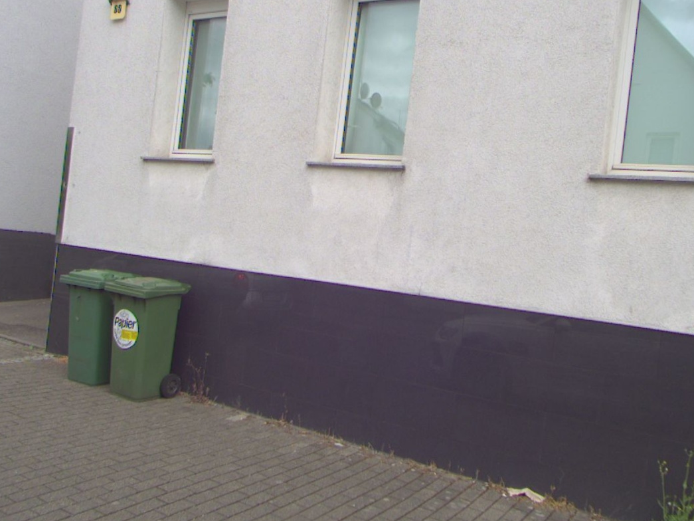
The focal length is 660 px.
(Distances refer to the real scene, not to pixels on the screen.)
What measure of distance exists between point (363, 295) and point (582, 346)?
1.55 meters

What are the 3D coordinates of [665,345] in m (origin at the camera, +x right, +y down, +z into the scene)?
(1.82, 0.47, 3.71)

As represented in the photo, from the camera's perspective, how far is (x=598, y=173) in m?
3.97

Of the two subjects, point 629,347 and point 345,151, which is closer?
point 629,347

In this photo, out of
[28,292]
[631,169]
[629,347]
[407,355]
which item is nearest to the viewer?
[629,347]

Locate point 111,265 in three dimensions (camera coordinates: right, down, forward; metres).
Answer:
(-2.19, 0.05, 6.14)

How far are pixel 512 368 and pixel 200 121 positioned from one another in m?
3.87

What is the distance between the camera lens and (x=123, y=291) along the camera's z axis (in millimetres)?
5149

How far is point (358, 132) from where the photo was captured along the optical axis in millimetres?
5216

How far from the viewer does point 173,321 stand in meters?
5.34

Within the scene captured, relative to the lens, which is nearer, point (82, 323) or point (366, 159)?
point (366, 159)

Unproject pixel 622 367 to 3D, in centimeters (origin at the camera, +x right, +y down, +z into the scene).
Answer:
(163, 61, 383)

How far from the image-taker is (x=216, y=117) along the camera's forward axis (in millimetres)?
5545

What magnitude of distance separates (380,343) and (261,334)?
1.08 metres

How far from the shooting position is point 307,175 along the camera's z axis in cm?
508

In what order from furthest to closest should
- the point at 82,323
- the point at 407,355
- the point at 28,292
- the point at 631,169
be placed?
the point at 28,292 > the point at 82,323 > the point at 407,355 > the point at 631,169

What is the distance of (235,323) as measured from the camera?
5.32m

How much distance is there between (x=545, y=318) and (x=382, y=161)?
69.0 inches

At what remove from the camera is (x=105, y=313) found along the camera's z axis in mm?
5478

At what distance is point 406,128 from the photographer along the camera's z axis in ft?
16.3

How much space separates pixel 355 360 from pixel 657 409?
78.2 inches

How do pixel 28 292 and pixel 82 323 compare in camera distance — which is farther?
pixel 28 292

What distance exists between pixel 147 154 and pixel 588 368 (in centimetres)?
420
